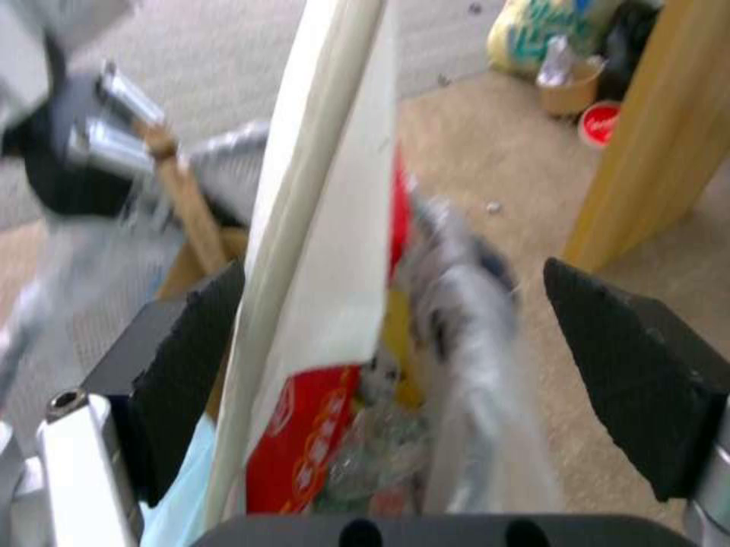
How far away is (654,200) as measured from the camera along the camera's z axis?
607 millimetres

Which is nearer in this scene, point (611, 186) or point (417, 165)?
point (611, 186)

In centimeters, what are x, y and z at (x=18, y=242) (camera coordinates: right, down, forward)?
(-58.4, -3.9, 61.2)

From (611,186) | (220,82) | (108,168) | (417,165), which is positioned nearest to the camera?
(108,168)

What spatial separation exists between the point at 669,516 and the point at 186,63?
133.4 centimetres

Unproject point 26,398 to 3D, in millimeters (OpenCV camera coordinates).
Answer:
(-155, 43, 166)

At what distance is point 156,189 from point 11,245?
0.643 metres

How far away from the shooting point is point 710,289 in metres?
0.619

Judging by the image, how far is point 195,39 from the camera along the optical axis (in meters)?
1.203

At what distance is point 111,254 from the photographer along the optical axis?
0.625ft

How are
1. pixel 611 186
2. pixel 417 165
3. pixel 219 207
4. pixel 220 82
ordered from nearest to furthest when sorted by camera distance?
pixel 219 207 → pixel 611 186 → pixel 417 165 → pixel 220 82

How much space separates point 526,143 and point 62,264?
2.936 ft

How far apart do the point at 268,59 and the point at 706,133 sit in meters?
1.059

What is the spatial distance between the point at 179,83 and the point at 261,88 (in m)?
0.244

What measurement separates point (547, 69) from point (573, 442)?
73.7 cm

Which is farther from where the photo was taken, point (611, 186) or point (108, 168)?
point (611, 186)

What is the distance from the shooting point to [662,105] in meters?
0.448

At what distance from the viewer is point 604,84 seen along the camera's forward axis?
0.875 meters

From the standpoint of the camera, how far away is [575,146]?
860 millimetres

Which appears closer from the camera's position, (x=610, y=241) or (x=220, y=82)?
(x=610, y=241)

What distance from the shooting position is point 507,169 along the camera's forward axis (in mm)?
809

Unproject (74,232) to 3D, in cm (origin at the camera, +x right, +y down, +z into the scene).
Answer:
(-14.2, -1.5, 17.7)

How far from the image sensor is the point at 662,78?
16.62 inches
